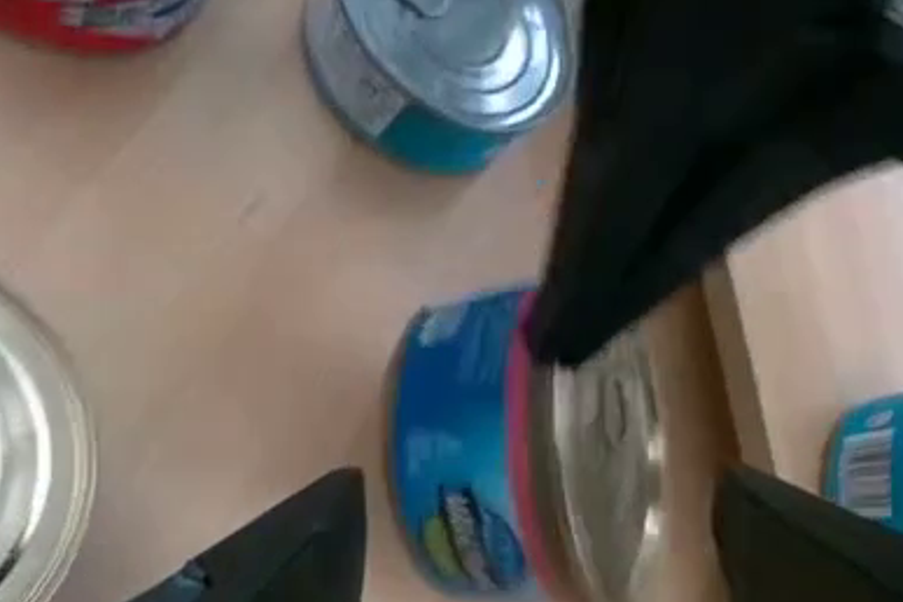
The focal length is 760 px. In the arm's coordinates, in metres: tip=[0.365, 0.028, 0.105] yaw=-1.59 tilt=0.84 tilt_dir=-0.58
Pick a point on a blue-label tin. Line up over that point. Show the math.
Blue-label tin: pixel (521, 474)
Spot straight below the gripper: (282, 561)
Offset right in the image ≈ 0.024 m
Offset up in the image ≈ 0.012 m
Image right, in the arm's axes = (cos(yaw), sin(yaw)) = (cos(-1.59), sin(-1.59)) = (-0.019, -1.000)
Image up, in the arm's axes = (-sin(yaw), cos(yaw)) = (1.000, -0.019)
Move = offset right * image right + offset up * image up = 0.024 * (-0.019, -1.000) + 0.012 * (1.000, -0.019) = (0.012, -0.024) m
Goal = tip + move = (0.365, 0.028) + (0.012, -0.024) = (0.377, 0.004) m
Distance to move = sqrt(0.012^2 + (-0.024)^2) = 0.027 m
Lined up before moving (within 0.02 m)? 0.027 >= 0.02, so no
